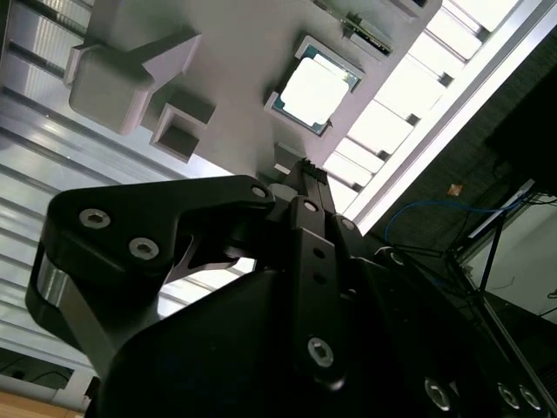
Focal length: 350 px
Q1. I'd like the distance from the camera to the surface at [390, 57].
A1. 26.4 cm

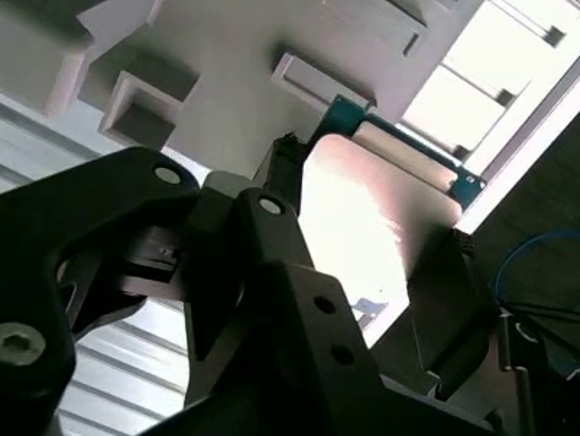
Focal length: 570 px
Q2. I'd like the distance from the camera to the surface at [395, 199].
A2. 14.8 cm

